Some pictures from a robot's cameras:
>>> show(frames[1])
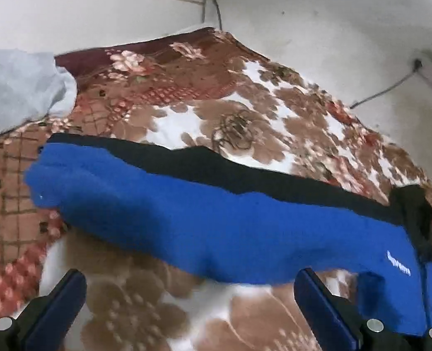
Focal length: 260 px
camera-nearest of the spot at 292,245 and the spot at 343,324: spot at 343,324
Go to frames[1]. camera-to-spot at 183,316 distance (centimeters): 18.8
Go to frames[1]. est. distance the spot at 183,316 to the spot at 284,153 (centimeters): 40.0
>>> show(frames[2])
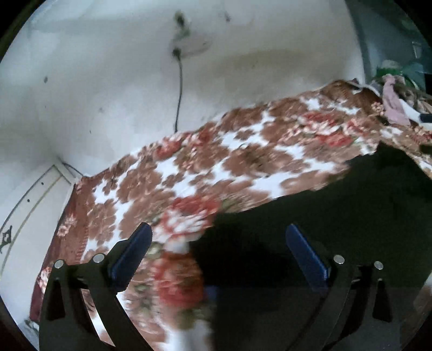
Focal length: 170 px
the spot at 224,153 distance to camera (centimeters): 58.4
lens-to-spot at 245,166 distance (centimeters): 50.1
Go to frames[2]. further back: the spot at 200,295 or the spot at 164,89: spot at 164,89
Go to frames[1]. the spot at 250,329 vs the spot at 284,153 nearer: spot at 250,329
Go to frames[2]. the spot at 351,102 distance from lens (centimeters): 62.5
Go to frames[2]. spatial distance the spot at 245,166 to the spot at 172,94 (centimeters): 48.0
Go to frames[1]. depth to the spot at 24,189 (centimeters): 19.6
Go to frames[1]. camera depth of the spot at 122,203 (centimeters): 21.2
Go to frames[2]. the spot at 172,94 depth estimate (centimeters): 66.5
